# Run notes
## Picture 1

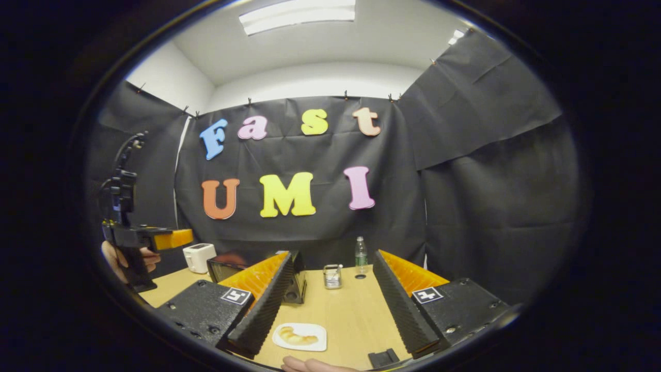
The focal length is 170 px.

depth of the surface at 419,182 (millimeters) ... 1012
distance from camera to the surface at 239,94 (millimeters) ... 1215
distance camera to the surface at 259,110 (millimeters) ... 1107
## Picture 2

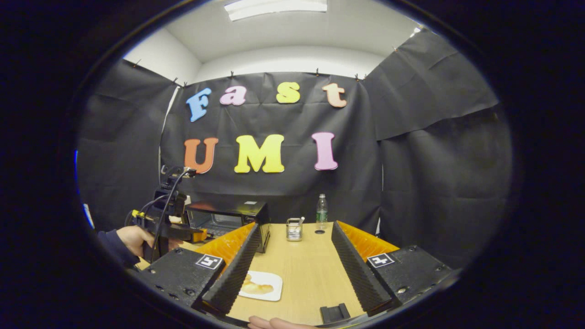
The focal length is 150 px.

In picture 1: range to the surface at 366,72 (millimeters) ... 1362
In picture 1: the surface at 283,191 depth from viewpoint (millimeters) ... 1031
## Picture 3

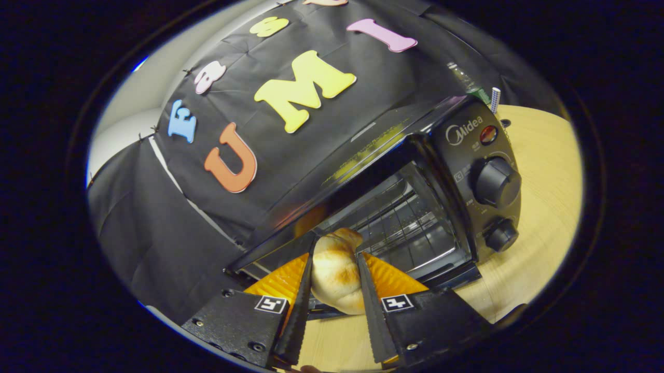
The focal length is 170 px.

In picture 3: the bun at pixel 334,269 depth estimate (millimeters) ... 112
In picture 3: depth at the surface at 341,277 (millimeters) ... 107
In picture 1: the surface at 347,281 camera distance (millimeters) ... 646
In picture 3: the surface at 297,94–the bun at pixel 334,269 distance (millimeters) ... 658
